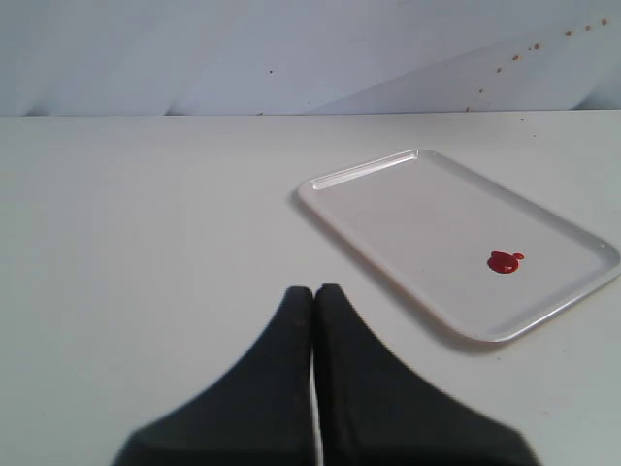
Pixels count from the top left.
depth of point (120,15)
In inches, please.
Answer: 22.6in
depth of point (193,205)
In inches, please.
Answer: 19.1in
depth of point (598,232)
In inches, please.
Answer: 17.9in
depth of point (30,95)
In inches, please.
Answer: 25.0in
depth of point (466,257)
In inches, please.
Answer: 16.5in
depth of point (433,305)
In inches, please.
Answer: 14.5in
